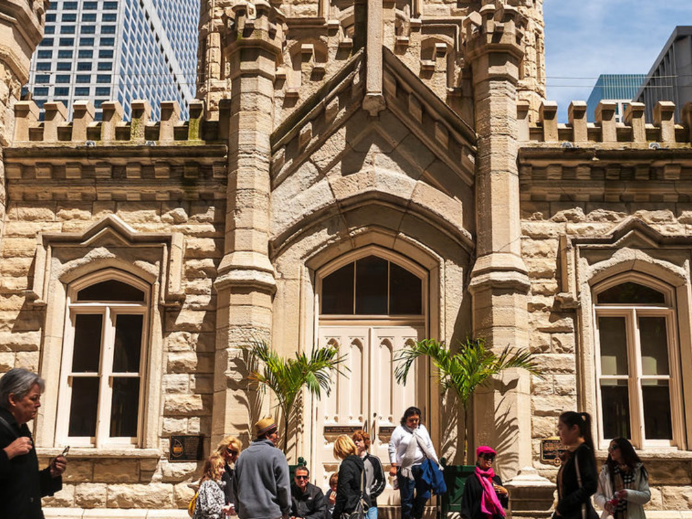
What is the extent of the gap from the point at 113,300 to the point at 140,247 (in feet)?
2.96

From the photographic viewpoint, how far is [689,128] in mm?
13390

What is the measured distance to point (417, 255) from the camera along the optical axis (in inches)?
513

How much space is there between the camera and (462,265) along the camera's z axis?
505 inches

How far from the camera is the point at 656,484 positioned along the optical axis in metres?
12.1

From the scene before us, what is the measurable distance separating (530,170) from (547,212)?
65cm

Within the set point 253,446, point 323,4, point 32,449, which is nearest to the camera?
point 32,449

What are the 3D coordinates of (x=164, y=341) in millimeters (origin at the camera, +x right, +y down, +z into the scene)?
(-2531, 1145, 12866)

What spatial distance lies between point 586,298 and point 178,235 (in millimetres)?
5886

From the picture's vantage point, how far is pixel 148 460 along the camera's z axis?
12.4 m

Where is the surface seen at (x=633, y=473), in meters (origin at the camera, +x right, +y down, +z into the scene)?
(2.09, 1.56, 6.57)

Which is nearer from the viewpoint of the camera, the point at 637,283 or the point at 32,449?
the point at 32,449

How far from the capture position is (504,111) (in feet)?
42.7

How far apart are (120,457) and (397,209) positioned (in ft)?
16.7

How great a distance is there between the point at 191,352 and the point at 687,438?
6945mm

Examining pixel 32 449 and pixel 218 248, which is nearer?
pixel 32 449

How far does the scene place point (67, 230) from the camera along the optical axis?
13.4 meters

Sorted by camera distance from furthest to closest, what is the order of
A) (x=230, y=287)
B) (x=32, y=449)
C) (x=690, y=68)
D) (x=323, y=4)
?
(x=690, y=68) > (x=323, y=4) > (x=230, y=287) > (x=32, y=449)

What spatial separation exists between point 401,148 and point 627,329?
4176 mm

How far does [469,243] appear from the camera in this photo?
41.9ft

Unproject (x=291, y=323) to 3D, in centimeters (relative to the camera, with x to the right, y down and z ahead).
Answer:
(-76, 89, 1277)

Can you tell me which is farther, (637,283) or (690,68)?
(690,68)

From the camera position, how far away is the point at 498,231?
1244cm
